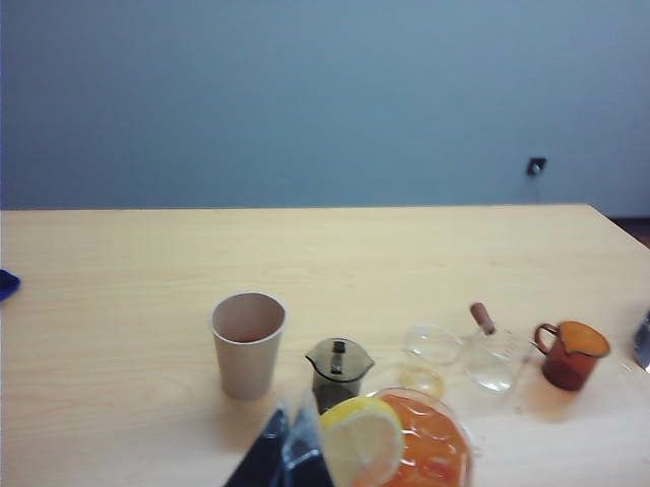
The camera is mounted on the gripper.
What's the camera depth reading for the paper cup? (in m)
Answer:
0.423 m
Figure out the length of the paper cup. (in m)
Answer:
0.108 m
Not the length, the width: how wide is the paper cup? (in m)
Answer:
0.064 m
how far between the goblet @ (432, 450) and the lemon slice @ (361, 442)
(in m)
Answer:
0.049 m
